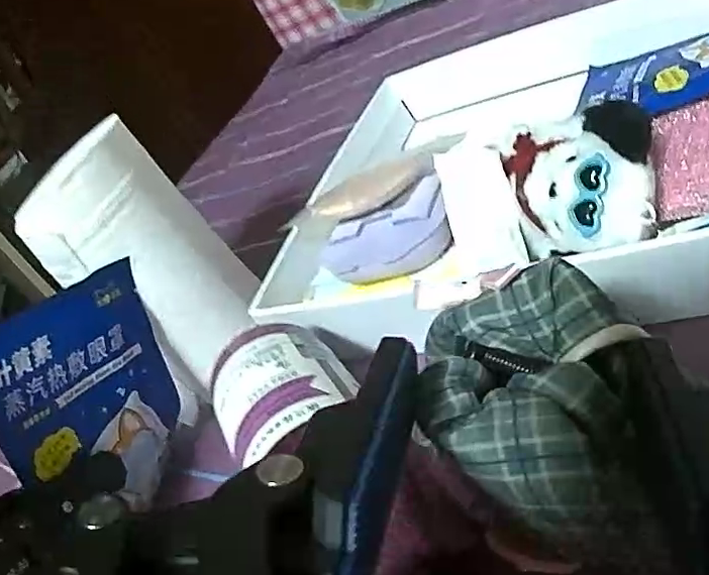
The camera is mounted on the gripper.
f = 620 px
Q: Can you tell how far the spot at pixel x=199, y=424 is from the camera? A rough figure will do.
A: ~32 cm.
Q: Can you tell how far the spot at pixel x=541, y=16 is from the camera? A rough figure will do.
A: ~42 cm.
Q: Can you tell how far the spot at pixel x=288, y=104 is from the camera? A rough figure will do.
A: ~63 cm.
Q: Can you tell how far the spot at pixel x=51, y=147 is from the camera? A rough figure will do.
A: ~136 cm.
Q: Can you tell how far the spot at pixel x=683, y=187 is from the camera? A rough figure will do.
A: ~20 cm.
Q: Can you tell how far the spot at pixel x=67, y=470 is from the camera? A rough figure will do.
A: ~24 cm.
